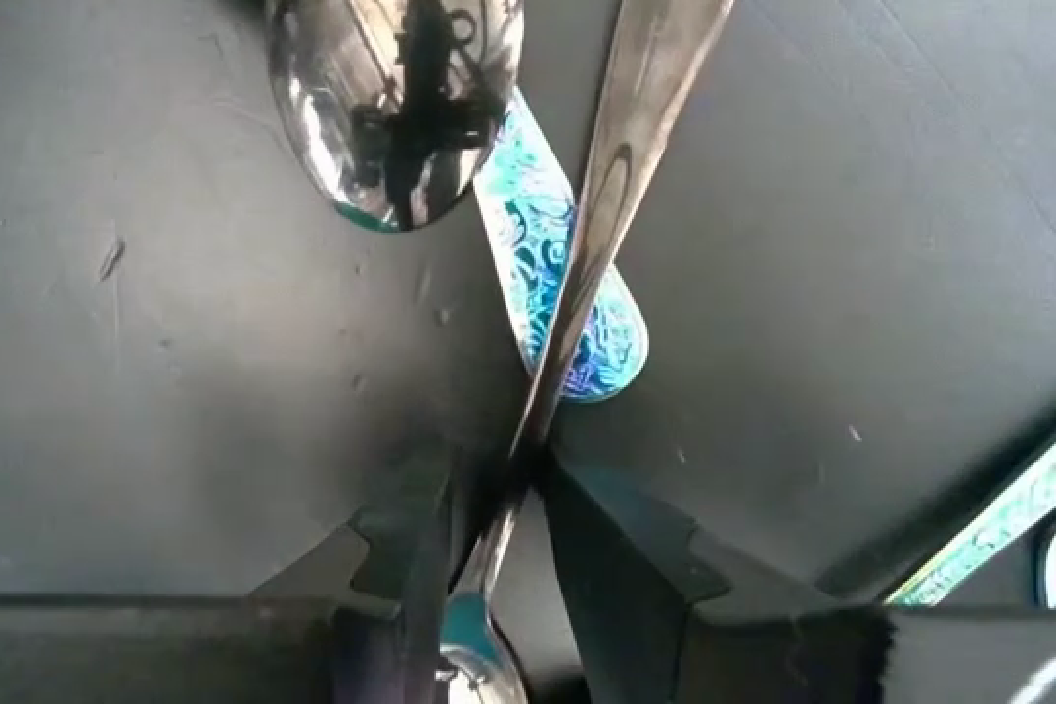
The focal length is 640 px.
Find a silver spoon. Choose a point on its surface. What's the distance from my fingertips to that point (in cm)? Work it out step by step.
Where the fingertips would meet: pixel (496, 468), depth ≈ 11.0 cm
Silver spoon: pixel (356, 98), depth ≈ 10.0 cm
Forward = object depth − fingertip depth = 10.0 − 11.0 = -1.0 cm
Right of the fingertips ≈ -2.3 cm
Down from the fingertips ≈ -6.0 cm
Total distance = √(forward² + right² + down²) = √((-1.0)² + (-2.3)² + (-6.0)²) = 6.5 cm
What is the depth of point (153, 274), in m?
0.114
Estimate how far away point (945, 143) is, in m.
0.109
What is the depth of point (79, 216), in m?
0.113
